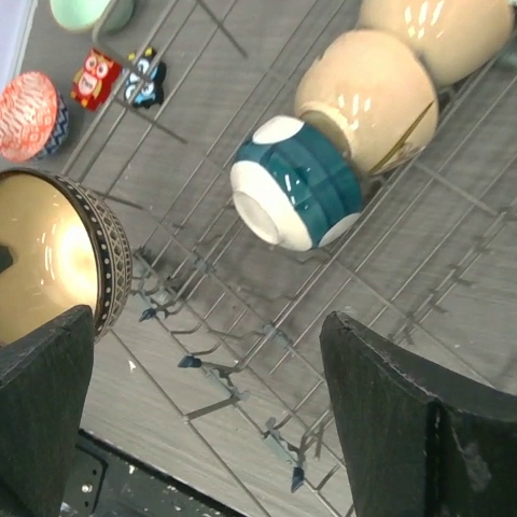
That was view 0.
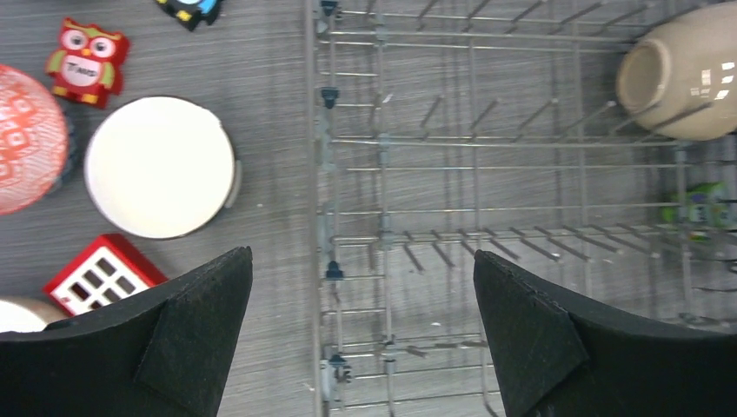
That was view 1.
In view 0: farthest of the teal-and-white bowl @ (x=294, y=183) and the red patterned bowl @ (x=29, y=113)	the red patterned bowl
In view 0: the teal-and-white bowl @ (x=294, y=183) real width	0.102 m
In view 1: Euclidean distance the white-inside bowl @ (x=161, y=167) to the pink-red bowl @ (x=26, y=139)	0.105 m
